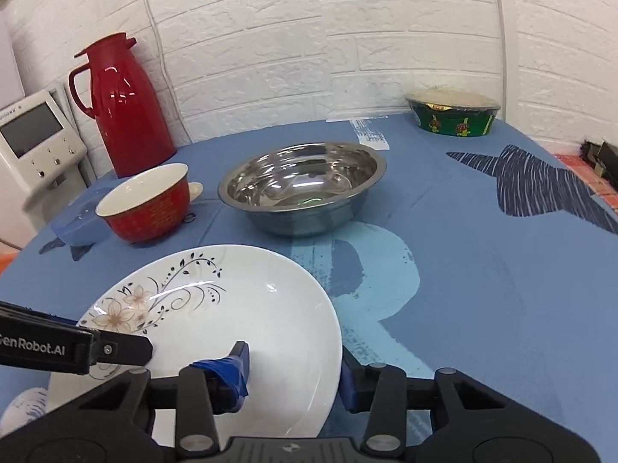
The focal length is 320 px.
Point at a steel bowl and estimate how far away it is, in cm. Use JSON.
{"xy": [301, 189], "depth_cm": 29.7}
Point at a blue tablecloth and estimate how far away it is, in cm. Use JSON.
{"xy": [487, 294], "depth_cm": 17.9}
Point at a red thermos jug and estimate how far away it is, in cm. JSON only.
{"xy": [121, 101], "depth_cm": 46.4}
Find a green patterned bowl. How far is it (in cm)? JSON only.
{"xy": [452, 112], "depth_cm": 36.9}
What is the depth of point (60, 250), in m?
0.359
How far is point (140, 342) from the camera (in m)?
0.159
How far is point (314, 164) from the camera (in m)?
0.296
